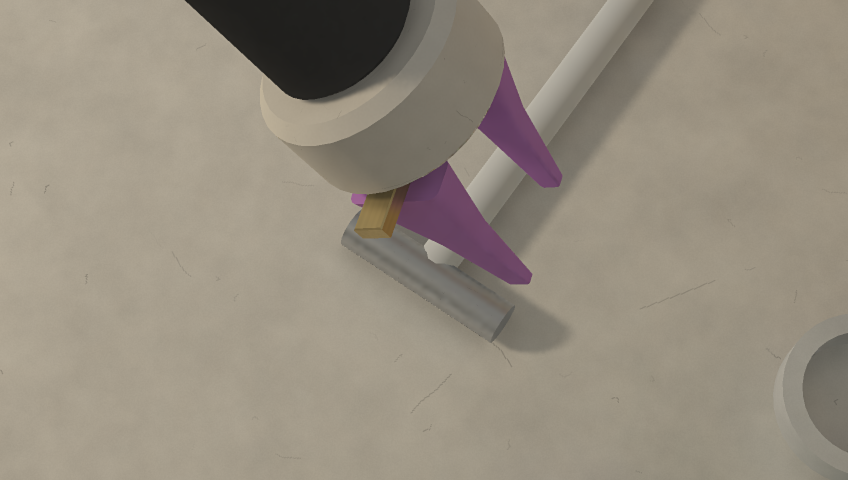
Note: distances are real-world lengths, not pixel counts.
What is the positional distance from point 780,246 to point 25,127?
0.483 metres

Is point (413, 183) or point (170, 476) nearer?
point (413, 183)

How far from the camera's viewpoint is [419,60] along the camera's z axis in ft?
1.383

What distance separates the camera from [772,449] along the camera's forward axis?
0.849m

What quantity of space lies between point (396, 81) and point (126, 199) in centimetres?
51.8

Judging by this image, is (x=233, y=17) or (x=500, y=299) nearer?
(x=233, y=17)

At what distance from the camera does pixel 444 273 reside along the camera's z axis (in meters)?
0.861

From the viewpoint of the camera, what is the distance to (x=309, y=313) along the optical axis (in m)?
0.879

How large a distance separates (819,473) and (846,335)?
0.273 feet

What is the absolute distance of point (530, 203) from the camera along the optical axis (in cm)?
90.7

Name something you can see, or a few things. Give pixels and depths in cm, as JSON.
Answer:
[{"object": "hammer", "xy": [498, 184], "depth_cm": 88.4}]

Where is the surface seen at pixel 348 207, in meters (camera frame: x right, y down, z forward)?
(-0.047, -0.020, 0.905)

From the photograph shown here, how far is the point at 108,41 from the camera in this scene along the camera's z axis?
0.948 metres

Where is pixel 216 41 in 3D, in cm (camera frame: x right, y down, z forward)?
(-13.6, -13.0, 94.8)

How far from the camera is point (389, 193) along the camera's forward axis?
1.488ft

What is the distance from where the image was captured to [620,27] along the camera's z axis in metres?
0.927

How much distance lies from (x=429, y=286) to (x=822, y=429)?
0.247 meters

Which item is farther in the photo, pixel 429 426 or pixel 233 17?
pixel 429 426
